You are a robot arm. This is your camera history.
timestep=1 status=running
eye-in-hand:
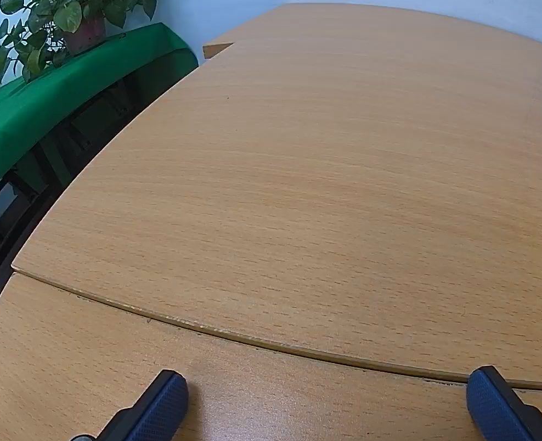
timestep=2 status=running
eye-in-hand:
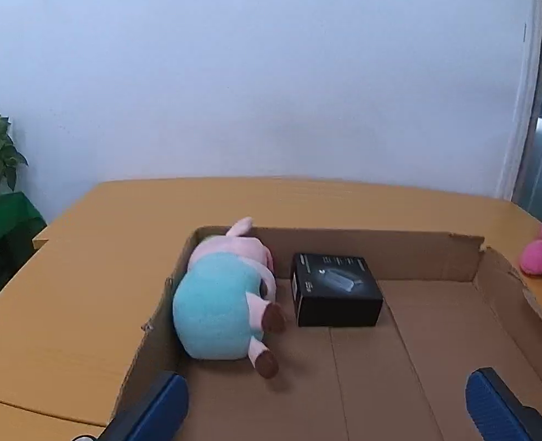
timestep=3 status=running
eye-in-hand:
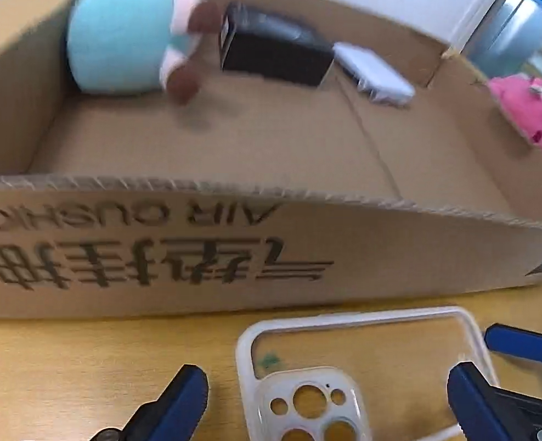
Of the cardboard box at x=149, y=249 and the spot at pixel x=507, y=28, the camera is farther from the spot at pixel x=507, y=28.
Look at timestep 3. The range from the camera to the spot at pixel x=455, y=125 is 38 centimeters.
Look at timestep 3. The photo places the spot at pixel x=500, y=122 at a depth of 32 centimeters.
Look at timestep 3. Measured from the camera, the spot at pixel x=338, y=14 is 36 centimeters away.
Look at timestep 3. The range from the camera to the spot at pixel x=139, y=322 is 14 centimeters.
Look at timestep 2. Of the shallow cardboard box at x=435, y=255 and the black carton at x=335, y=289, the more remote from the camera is the shallow cardboard box.
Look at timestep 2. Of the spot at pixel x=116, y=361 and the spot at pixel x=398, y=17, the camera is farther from the spot at pixel x=398, y=17.
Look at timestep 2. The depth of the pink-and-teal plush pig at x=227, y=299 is 30 centimeters.
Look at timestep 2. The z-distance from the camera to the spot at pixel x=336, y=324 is 38 centimeters.
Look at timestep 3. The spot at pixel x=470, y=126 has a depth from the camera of 36 centimeters.
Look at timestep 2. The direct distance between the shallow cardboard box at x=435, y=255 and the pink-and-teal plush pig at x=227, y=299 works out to 34 centimeters.
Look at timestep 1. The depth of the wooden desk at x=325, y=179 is 18 centimeters.
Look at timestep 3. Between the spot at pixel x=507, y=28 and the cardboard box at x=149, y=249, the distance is 128 centimeters.
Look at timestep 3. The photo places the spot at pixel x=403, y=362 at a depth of 16 centimeters.
